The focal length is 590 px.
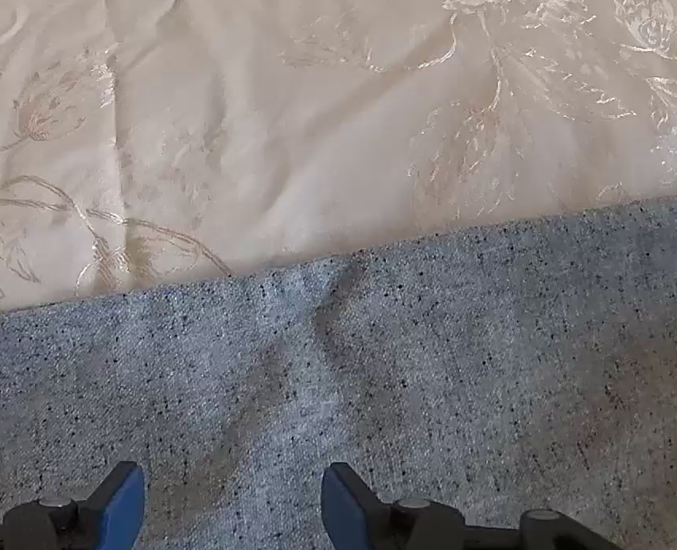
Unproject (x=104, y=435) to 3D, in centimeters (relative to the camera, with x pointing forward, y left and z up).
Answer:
(17.8, 7.6, -5.2)

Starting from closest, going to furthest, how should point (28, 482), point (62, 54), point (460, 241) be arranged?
point (28, 482) < point (460, 241) < point (62, 54)

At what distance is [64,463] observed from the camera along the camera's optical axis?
6.81 inches

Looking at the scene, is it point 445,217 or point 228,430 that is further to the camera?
point 445,217

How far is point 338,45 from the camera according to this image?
25.9cm

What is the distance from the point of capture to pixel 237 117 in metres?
0.237

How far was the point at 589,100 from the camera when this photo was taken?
0.822ft

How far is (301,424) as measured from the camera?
18.3cm

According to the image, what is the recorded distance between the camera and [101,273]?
0.673 ft

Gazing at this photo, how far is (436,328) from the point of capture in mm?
198

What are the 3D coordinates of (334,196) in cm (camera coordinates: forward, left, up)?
(22.3, 0.1, 3.0)

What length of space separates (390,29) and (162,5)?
4.48 inches

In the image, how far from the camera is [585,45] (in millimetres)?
268

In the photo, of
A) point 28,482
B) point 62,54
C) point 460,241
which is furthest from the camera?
point 62,54

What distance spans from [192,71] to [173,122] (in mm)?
30

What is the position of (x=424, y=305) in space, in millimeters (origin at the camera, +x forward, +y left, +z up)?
(202, -30, -10)

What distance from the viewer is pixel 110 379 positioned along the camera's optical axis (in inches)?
7.33

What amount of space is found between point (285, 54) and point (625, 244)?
0.540 ft

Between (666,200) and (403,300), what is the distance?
12.6 cm

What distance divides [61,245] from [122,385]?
0.064 metres

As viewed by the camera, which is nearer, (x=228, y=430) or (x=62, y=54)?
(x=228, y=430)

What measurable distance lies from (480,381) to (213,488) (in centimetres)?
9.3

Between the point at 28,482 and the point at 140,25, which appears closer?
the point at 28,482
